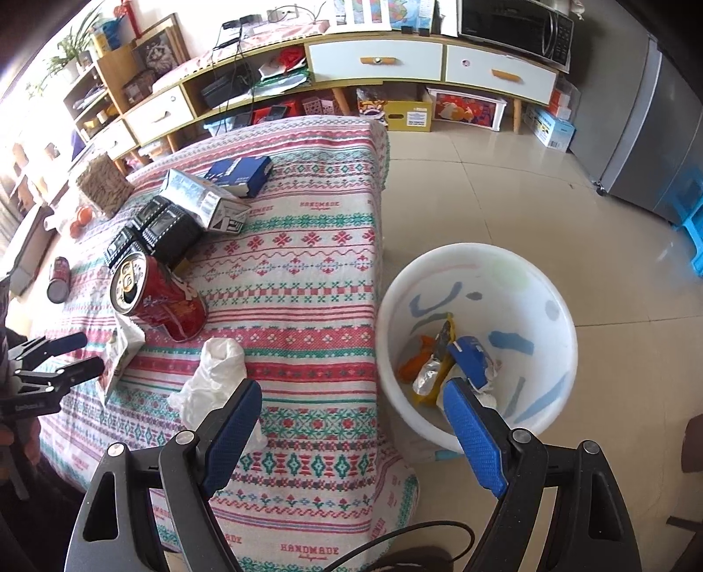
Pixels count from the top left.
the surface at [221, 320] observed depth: 21 centimetres
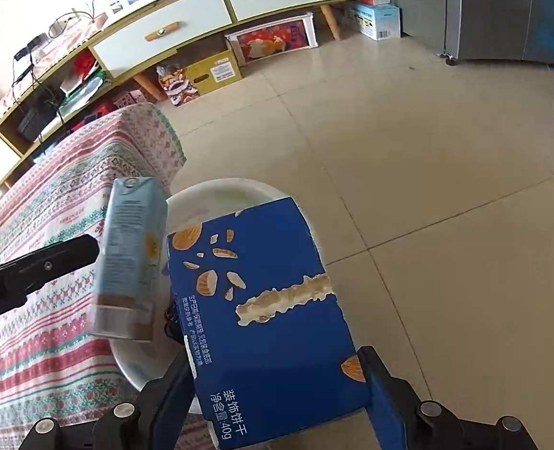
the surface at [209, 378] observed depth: 9 centimetres
